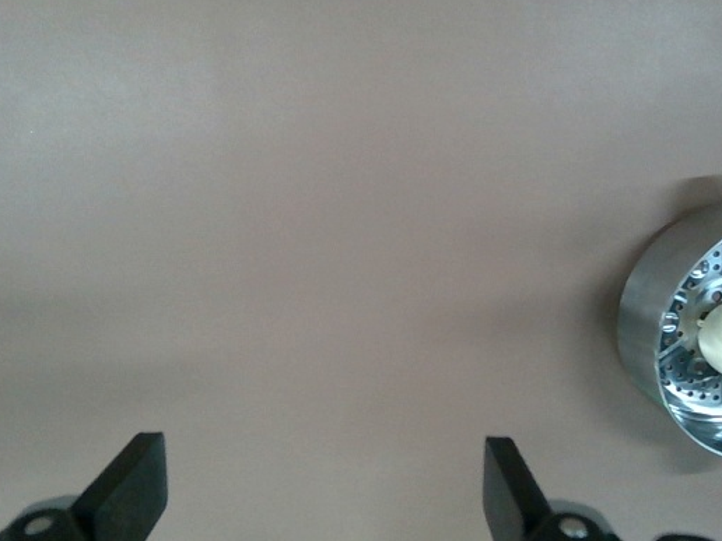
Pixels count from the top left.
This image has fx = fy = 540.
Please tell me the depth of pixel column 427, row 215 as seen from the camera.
519 mm.
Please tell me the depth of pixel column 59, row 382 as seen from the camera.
560 mm.
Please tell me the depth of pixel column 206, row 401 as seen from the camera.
565 mm.
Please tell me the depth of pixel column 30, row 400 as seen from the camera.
565 mm.
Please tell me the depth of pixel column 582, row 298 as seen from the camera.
540 mm.
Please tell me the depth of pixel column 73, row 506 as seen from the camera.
115 mm.
